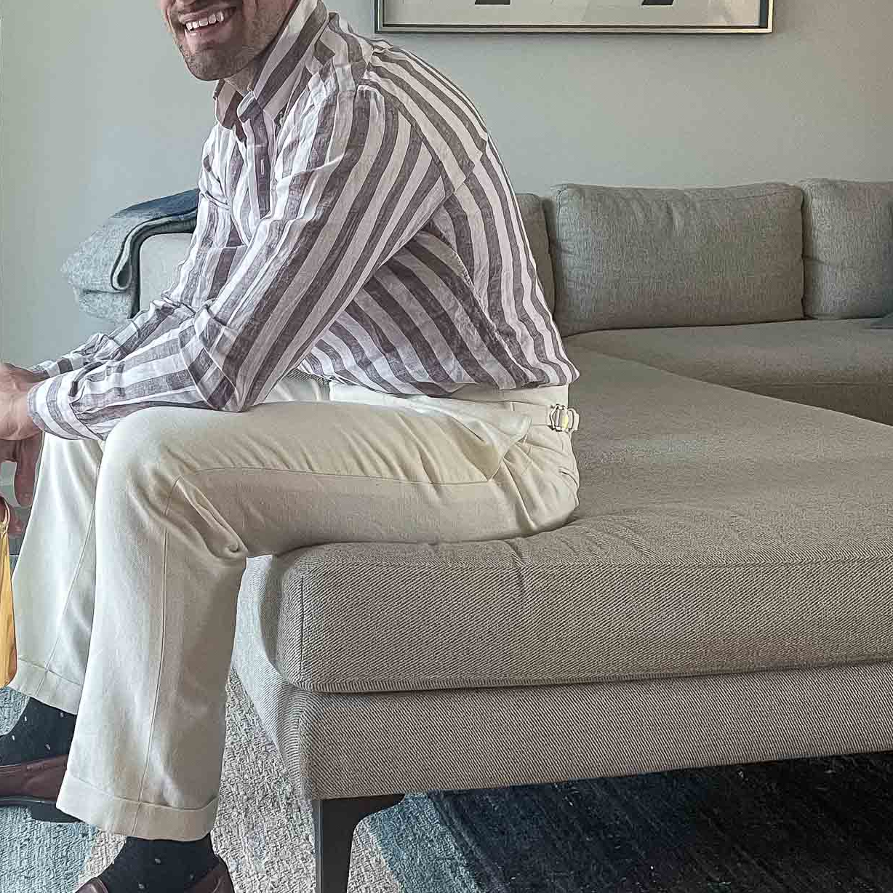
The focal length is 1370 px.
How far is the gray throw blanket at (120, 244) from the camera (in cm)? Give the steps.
Opposite edges: (197, 190), (104, 324)
Real span ≈ 35.3 cm
Span in the image = √((197 - 104)² + (324 - 190)²) = 163 px
Depth = focal length × real span / span in the image = 1370 × 35.3 / 163 = 296.7 cm
